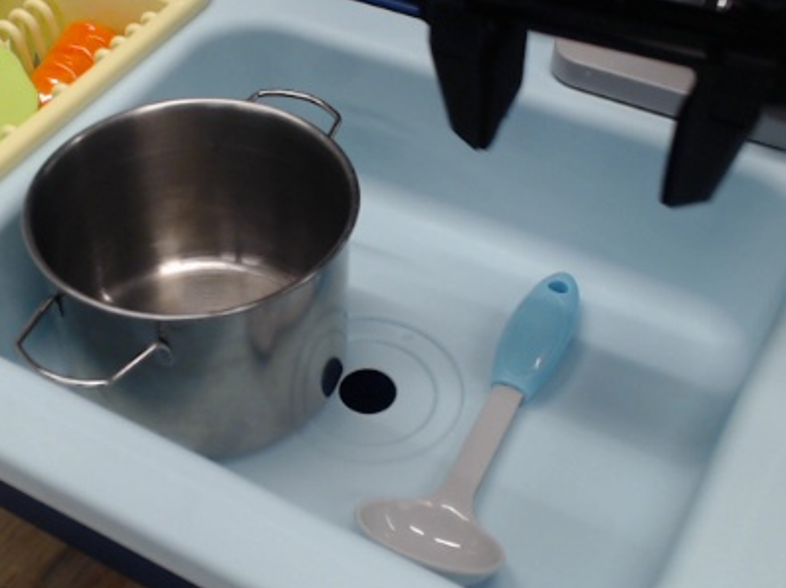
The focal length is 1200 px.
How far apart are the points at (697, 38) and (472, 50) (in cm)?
5.1
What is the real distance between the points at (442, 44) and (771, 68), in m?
0.07
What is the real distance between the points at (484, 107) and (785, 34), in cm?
7.5
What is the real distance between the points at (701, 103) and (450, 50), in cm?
6.0
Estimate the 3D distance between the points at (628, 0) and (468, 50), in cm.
3.8
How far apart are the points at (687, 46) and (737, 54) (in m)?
0.01
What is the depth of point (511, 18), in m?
0.29
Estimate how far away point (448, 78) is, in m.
0.30
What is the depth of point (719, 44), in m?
0.27
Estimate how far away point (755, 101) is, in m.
0.26
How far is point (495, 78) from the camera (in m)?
0.31
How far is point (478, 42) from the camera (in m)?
0.29
